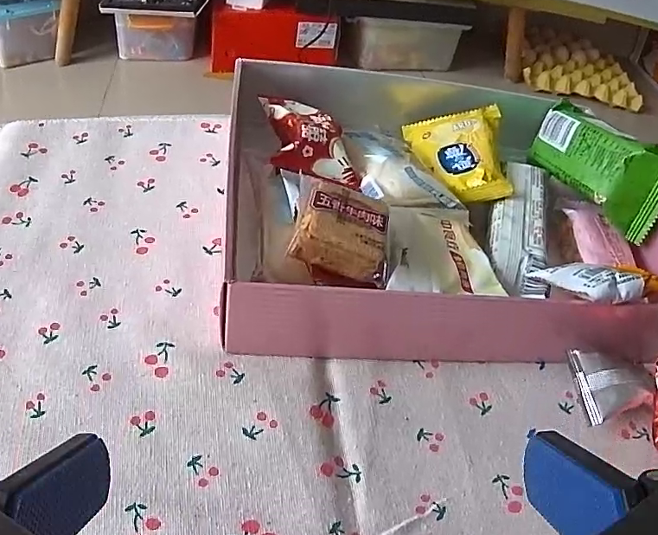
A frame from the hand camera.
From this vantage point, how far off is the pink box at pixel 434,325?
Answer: Somewhere near 27.6 cm.
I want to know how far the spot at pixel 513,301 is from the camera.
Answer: 26.9 cm.
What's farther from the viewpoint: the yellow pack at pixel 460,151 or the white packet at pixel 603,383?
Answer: That's the yellow pack.
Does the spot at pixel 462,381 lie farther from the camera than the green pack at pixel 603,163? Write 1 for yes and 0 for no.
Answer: 0
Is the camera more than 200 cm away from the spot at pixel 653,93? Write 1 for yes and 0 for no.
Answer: 0
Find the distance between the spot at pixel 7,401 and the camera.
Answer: Around 24.4 cm.
